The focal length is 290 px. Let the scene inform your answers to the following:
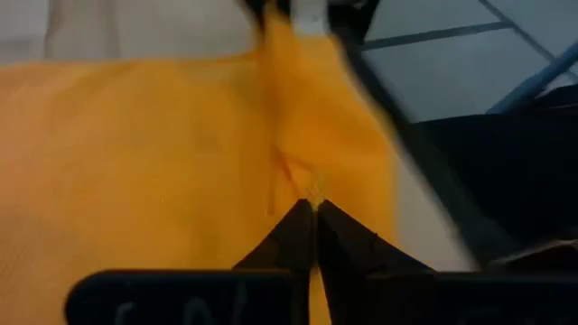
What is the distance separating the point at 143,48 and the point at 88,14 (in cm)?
6.0

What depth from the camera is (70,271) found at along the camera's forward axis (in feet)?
0.405

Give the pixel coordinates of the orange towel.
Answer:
(302, 184)

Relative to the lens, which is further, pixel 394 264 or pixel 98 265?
pixel 98 265

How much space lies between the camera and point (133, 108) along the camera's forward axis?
0.172 metres

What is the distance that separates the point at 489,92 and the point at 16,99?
1.684m

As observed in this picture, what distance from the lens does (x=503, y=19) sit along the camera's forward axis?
5.767ft

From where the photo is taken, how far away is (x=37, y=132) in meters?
0.158

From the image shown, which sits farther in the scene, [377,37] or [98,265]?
[377,37]

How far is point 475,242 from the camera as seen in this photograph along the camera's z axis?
151 millimetres

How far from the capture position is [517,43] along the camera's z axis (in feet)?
5.367

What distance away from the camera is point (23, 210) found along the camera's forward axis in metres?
0.135

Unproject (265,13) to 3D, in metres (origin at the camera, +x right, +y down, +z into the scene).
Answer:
(-0.013, -0.079, 0.152)

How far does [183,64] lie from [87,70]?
0.198ft

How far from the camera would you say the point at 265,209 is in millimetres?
146

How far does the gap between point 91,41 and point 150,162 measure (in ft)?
0.390

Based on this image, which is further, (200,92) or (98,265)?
(200,92)

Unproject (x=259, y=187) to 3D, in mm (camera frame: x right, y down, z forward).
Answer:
(-16, 12, 152)
